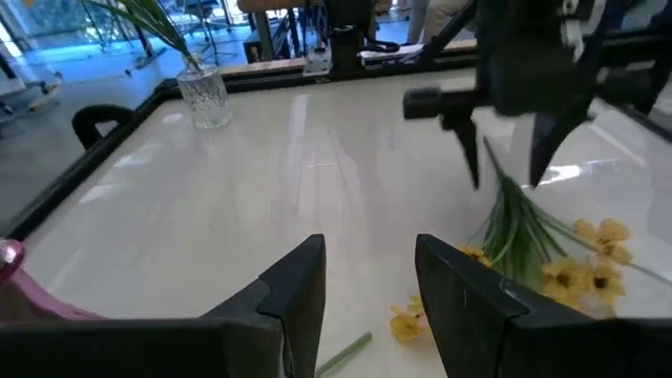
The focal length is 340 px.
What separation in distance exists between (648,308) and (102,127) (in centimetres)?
71.5

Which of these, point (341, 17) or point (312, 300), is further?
point (341, 17)

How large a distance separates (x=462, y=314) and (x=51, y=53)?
5541 mm

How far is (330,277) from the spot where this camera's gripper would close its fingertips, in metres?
0.184

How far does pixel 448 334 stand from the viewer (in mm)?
81

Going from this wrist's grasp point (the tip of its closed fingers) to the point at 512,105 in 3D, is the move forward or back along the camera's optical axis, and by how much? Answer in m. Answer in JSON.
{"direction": "forward", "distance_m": 0.123}

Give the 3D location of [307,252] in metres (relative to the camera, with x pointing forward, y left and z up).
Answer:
(0.092, 0.009, -0.016)

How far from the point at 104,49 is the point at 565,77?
523.4 cm

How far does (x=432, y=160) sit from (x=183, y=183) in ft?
1.008

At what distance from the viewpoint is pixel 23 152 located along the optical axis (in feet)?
7.954

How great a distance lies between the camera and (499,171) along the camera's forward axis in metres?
0.374

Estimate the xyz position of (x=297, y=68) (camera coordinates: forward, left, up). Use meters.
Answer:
(0.679, 0.083, 0.247)

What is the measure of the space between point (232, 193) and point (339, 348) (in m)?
0.229

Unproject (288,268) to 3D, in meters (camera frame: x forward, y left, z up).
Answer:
(0.081, 0.012, -0.018)

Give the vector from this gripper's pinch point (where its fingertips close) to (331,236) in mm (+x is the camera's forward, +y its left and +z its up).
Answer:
(213, 17, -23)

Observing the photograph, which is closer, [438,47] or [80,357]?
[80,357]

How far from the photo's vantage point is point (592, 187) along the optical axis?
33.7cm

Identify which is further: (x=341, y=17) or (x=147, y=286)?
(x=341, y=17)

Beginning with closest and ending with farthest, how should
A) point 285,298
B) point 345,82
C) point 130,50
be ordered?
point 285,298
point 345,82
point 130,50

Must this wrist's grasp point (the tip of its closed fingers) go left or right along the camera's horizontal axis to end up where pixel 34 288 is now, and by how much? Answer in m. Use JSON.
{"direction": "left", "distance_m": 0.136}

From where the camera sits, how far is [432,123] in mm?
476

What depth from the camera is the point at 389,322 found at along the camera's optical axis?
0.247 m

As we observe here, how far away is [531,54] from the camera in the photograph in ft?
0.770

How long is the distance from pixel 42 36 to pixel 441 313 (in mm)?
5359

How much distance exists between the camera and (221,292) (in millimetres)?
285

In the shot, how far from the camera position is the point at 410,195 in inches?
14.10

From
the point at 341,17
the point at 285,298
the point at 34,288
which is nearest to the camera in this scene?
the point at 285,298
